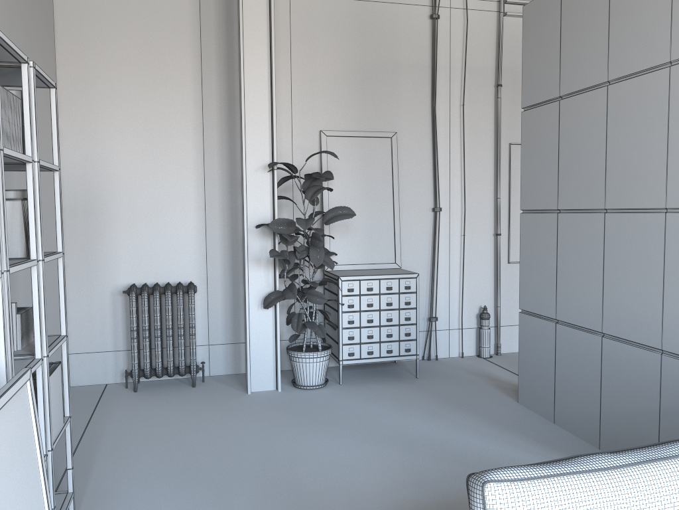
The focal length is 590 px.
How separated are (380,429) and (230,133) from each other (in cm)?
316

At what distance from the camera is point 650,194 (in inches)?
137

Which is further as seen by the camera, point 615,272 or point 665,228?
point 615,272

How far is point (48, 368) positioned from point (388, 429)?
8.36 feet

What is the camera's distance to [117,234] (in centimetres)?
557

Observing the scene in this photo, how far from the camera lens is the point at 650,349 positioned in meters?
3.52

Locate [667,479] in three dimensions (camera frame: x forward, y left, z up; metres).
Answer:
(1.64, -0.91, -0.62)

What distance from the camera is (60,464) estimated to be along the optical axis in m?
3.83

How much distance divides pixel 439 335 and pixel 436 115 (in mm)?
2371

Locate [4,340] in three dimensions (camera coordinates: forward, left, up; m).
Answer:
(2.01, 1.14, -0.29)

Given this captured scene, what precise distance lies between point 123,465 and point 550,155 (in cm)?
370

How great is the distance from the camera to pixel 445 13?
245 inches

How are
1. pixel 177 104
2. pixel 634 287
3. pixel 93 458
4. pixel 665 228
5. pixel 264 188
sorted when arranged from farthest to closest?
pixel 177 104 → pixel 264 188 → pixel 93 458 → pixel 634 287 → pixel 665 228

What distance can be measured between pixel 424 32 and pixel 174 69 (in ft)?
8.52

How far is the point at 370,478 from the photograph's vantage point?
3578 millimetres

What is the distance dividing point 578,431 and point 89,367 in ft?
14.1

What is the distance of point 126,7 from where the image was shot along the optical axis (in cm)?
545

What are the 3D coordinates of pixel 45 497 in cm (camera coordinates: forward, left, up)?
(188, 94, -77)

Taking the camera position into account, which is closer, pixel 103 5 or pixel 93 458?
pixel 93 458

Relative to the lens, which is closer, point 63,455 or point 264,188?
point 63,455

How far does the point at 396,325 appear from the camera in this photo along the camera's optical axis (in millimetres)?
5618

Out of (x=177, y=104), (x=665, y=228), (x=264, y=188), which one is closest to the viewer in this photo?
(x=665, y=228)

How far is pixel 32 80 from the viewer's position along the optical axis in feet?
8.18
